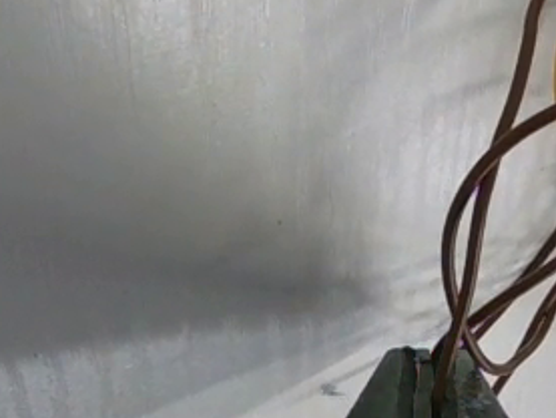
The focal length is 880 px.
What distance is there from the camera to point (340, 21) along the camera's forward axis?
11.1cm

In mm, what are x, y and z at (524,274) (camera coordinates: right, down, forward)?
(50, 13, 172)

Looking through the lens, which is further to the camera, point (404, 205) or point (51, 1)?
point (404, 205)

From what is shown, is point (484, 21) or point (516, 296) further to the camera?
point (516, 296)

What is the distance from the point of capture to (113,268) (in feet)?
0.373

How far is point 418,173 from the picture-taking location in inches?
5.38

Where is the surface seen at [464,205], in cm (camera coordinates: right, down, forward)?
(3.1, -0.1, 14.3)

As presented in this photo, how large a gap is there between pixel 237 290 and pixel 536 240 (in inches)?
2.72

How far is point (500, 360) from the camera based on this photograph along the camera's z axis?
18.6 cm

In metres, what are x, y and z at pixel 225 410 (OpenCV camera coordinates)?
(-0.008, 0.033, 0.143)

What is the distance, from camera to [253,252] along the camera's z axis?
0.126 metres

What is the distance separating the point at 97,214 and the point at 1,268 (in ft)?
0.039

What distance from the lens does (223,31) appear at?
0.337ft

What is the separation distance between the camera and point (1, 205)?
10.0 centimetres

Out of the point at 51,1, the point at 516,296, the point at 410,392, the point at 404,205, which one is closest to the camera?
the point at 51,1

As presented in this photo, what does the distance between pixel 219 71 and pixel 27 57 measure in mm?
22

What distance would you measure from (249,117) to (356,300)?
4.7cm

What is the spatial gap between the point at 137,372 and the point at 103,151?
0.038m

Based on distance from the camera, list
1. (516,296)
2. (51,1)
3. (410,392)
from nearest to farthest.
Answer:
(51,1), (410,392), (516,296)

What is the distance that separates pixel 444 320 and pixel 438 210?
3.0 cm

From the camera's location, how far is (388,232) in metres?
0.141

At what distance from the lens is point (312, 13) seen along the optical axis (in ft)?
0.355
